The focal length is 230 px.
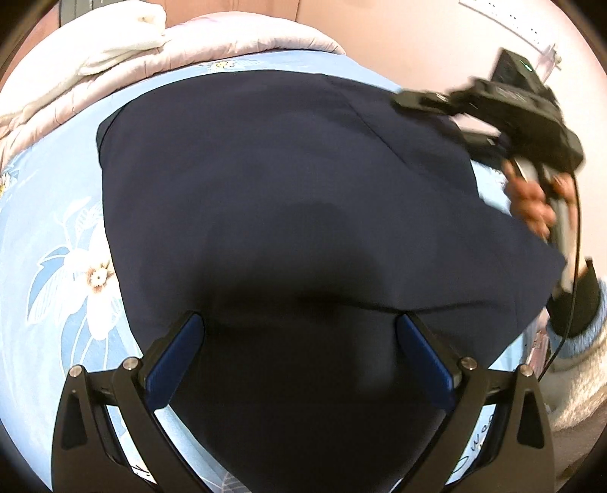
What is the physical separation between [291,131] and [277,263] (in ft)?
0.314

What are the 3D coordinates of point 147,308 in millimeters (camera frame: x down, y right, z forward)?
(32, -87, 107)

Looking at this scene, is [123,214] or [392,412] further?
[123,214]

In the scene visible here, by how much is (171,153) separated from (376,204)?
14.1 cm

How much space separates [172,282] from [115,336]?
0.076m

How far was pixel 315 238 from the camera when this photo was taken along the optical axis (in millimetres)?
122

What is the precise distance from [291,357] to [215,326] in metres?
0.040

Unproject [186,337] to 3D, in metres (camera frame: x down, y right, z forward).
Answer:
(0.037, -0.049, 0.086)

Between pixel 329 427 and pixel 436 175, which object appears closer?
pixel 329 427

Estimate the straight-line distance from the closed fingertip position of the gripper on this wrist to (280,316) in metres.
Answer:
0.024

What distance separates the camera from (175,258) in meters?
0.113

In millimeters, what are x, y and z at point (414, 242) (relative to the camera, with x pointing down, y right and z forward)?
(-4, 67, 131)

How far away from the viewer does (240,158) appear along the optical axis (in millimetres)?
136

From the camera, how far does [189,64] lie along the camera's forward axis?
305 millimetres

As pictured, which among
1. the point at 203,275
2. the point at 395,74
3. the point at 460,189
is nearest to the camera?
the point at 203,275

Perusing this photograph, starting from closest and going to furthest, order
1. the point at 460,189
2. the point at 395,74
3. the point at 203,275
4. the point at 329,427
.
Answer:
the point at 329,427, the point at 203,275, the point at 460,189, the point at 395,74

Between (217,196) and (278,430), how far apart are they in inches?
5.01

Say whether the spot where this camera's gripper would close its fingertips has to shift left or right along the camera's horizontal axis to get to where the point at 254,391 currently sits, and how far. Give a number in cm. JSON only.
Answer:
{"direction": "left", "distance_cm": 2.3}

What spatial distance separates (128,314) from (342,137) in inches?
7.29

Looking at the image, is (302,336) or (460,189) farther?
(460,189)

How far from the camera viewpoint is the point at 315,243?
12.1 cm

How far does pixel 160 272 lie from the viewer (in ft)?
0.364

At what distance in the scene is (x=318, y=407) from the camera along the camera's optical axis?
0.301 ft

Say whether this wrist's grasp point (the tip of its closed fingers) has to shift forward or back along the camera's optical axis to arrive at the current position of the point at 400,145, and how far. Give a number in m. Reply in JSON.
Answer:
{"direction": "forward", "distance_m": 0.030}

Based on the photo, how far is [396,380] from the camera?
9.8cm

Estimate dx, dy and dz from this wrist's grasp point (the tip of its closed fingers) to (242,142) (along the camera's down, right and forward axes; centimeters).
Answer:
(-10.6, -4.0, 1.0)

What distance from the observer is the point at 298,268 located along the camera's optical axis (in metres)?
0.117
